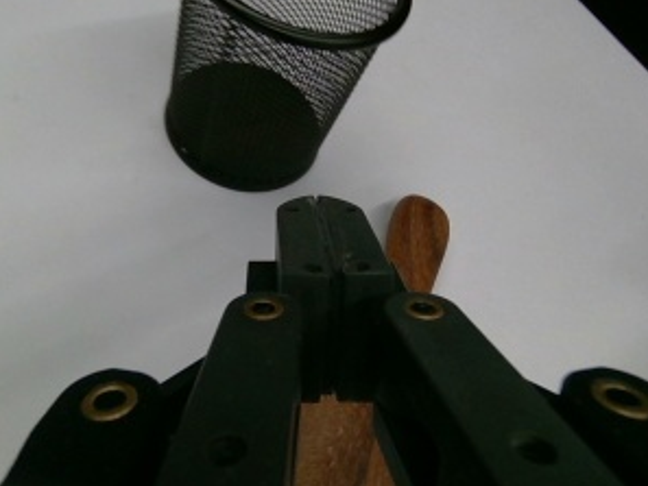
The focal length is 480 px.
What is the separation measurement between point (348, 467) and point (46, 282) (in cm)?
13.5

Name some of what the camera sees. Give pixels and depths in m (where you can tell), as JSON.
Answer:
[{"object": "black wire-mesh pen cup", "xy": [284, 75]}, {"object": "brown wooden hairbrush", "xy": [415, 232], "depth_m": 0.229}]

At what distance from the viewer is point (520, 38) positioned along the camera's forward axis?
0.389 m

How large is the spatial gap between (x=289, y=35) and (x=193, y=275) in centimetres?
10.8

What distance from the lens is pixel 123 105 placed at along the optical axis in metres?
0.232

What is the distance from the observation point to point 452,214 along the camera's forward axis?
0.276 meters

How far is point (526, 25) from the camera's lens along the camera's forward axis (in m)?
0.402

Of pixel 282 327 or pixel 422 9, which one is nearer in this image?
pixel 282 327

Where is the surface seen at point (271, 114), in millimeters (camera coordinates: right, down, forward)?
(-22, -52, 190)

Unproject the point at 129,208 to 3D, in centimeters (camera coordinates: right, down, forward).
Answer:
(-8.9, -1.6, 20.9)

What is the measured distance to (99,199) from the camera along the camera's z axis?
206mm

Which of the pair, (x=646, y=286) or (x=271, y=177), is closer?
(x=271, y=177)

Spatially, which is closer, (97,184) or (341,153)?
(97,184)

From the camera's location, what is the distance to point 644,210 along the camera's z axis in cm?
33.9

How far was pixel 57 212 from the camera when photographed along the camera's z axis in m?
0.196

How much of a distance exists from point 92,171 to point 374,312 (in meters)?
0.178

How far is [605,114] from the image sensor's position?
38.0 centimetres

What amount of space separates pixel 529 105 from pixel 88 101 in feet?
0.961
